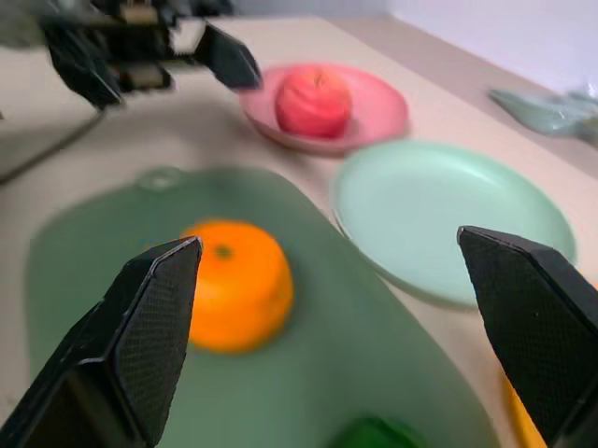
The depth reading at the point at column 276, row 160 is 36 cm.
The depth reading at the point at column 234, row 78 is 22 cm.
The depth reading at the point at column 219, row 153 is 36 cm.
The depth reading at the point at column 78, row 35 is 19 cm.
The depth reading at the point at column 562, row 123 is 48 cm.
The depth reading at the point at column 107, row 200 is 29 cm.
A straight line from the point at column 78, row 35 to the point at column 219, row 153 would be 17 cm long.
